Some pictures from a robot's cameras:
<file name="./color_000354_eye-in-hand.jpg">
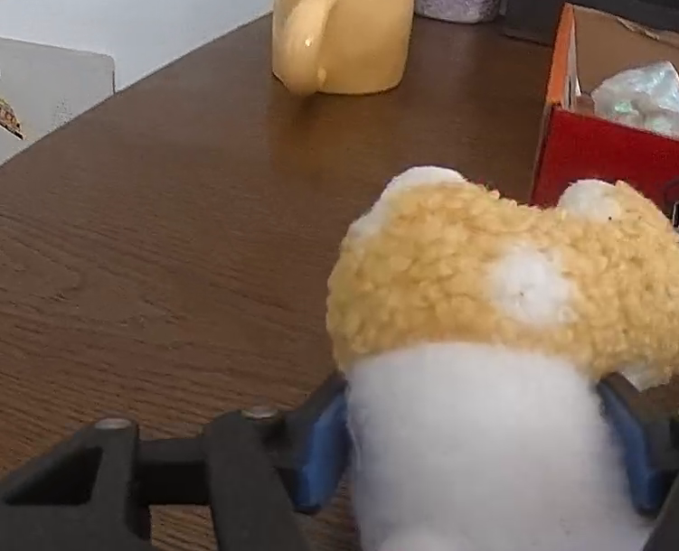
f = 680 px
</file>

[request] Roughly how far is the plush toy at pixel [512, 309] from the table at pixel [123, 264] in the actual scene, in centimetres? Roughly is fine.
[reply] 19
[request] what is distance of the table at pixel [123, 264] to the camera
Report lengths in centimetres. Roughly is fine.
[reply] 27
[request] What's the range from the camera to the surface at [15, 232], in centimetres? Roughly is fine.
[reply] 28
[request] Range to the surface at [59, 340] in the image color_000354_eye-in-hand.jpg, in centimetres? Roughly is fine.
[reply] 23
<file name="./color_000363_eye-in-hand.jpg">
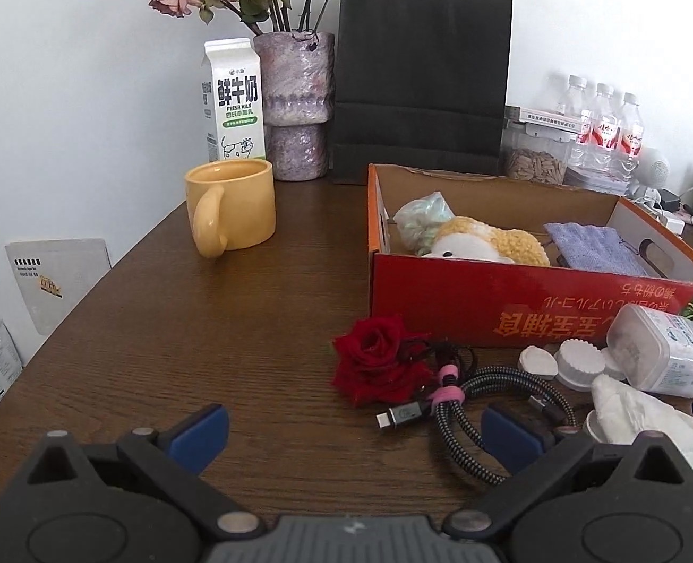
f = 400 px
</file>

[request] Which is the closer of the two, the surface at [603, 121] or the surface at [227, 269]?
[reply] surface at [227, 269]
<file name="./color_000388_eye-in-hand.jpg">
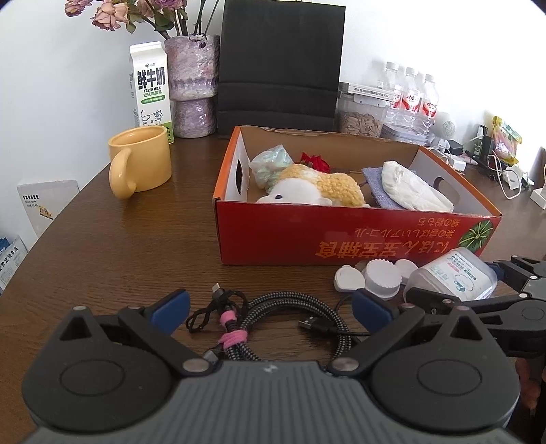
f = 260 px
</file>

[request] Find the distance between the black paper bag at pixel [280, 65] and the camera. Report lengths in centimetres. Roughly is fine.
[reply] 45
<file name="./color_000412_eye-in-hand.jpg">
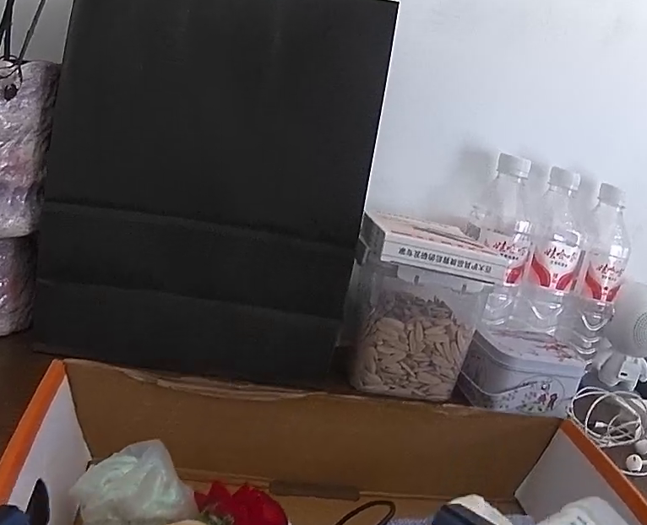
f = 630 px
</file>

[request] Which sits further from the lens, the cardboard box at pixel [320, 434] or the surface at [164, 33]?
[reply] surface at [164, 33]
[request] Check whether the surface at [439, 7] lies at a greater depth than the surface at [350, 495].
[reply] Yes
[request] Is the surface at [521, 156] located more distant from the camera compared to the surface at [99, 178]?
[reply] Yes
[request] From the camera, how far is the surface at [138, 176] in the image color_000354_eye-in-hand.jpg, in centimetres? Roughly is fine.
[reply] 33
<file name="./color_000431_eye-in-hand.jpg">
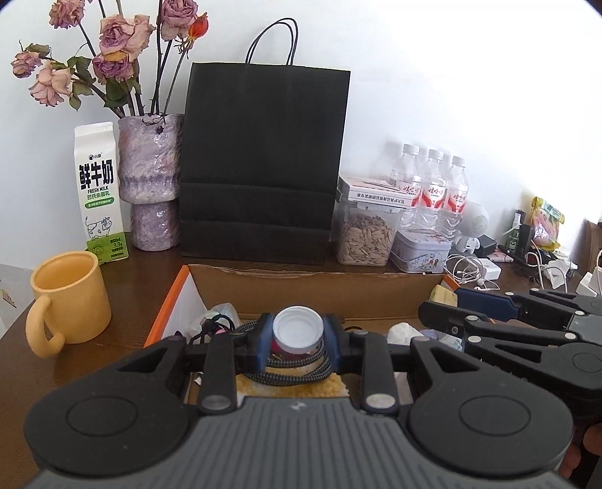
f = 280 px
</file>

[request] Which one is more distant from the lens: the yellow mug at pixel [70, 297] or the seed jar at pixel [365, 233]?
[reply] seed jar
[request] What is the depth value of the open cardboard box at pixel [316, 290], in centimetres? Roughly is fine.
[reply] 32
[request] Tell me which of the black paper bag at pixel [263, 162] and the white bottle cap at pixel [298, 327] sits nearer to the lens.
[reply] white bottle cap
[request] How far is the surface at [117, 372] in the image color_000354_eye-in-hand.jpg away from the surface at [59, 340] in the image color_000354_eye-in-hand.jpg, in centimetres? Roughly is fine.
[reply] 3
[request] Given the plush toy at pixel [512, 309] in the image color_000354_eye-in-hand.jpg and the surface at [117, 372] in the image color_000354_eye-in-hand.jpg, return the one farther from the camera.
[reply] surface at [117, 372] in the image color_000354_eye-in-hand.jpg
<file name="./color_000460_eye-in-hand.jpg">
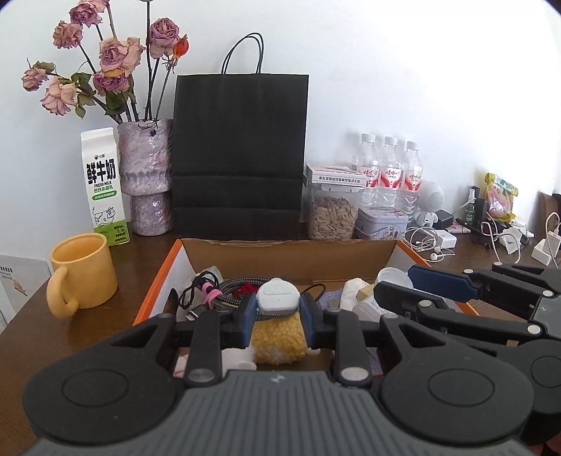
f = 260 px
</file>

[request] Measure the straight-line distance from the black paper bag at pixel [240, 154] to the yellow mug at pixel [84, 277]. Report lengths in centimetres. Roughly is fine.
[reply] 33
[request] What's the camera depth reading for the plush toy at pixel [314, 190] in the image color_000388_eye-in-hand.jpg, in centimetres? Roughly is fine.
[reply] 25
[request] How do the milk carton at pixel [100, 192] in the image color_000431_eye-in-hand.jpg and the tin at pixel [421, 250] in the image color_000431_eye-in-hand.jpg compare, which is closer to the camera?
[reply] milk carton
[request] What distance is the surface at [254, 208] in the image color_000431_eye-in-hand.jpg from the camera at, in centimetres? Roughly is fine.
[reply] 44
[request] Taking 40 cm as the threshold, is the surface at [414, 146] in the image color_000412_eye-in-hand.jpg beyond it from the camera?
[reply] Yes
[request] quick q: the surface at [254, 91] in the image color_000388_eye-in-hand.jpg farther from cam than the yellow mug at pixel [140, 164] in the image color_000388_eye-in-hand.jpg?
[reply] Yes
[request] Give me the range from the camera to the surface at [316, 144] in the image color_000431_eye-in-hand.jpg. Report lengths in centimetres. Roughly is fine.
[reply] 40
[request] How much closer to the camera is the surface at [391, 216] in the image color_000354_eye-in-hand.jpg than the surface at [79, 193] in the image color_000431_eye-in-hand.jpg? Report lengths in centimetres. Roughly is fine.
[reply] 19
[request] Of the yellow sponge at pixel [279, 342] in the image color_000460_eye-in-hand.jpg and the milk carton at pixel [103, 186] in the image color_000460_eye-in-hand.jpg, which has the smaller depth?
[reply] yellow sponge
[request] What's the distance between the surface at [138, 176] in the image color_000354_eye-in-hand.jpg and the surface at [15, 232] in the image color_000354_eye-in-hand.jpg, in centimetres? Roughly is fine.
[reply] 7
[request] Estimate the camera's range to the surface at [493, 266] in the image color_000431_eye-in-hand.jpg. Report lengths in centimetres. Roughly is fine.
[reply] 50
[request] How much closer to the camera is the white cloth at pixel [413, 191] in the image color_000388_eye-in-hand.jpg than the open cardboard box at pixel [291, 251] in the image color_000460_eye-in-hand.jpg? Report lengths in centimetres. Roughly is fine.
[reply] 8
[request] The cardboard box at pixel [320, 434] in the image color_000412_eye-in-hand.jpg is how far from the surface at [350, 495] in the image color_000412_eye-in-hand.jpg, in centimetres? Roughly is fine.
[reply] 5
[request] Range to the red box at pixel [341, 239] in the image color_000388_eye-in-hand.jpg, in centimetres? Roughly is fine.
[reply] 22
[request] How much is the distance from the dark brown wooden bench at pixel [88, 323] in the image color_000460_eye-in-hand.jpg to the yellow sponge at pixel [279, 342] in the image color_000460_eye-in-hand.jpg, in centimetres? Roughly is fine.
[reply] 25
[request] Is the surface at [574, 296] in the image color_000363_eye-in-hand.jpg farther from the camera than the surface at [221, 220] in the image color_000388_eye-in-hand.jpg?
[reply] Yes
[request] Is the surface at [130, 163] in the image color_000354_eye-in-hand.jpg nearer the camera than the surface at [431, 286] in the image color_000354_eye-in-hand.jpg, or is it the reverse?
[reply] surface at [431, 286] in the image color_000354_eye-in-hand.jpg
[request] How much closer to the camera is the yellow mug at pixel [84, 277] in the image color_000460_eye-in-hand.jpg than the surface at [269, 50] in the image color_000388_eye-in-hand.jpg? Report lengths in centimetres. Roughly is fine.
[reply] 16
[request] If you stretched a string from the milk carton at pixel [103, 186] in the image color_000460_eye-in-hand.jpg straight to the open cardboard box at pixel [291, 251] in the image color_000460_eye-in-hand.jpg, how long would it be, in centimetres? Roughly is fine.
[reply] 36
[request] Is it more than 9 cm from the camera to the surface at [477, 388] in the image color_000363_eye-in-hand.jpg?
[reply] Yes
